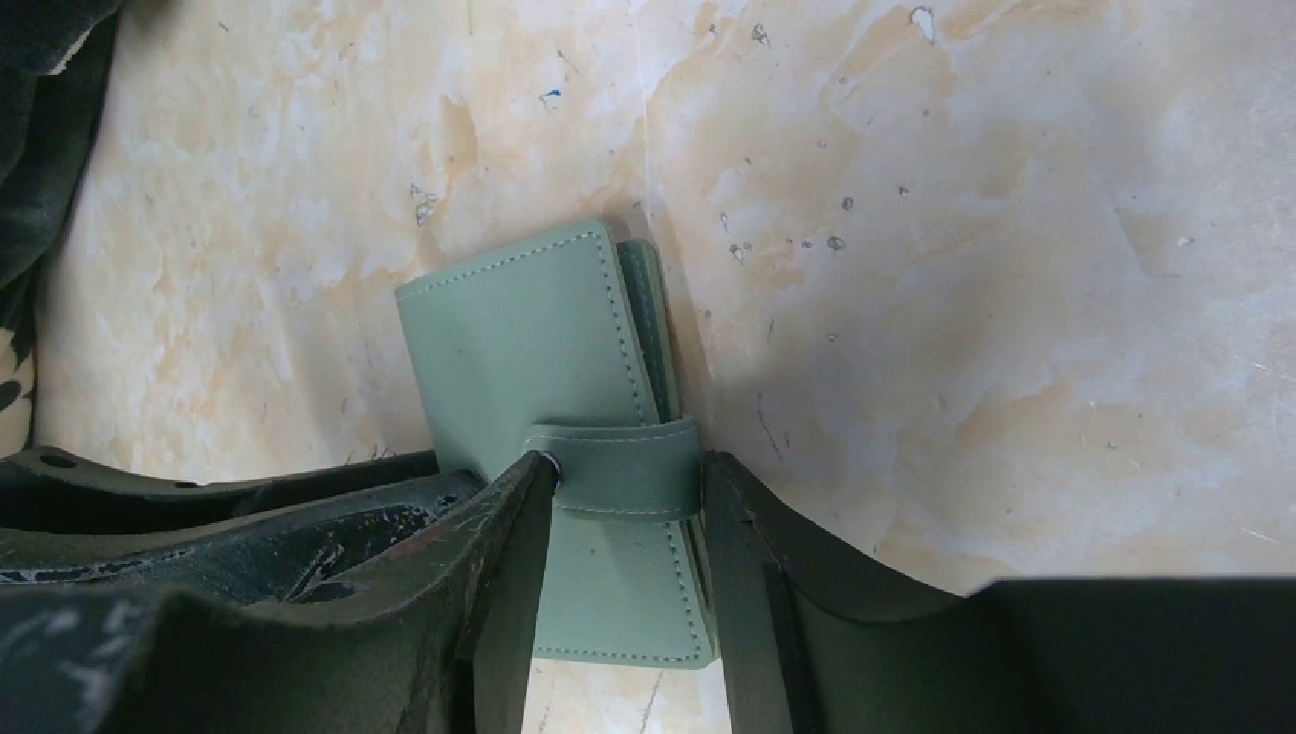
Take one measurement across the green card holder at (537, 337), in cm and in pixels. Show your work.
Actual span ≈ 10.6 cm
Edges: (519, 243), (614, 662)
Apparent span = √((614 − 519)² + (662 − 243)²) = 430 px
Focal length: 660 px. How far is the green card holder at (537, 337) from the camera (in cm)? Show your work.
Depth = focal length × actual span ÷ apparent span = 660 × 10.6 ÷ 430 = 16.3 cm
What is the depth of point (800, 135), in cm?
12.8
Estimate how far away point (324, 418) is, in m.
0.25
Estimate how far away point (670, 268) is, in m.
0.15
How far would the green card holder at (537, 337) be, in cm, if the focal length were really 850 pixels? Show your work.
Depth = focal length × actual span ÷ apparent span = 850 × 10.6 ÷ 430 = 21.0 cm
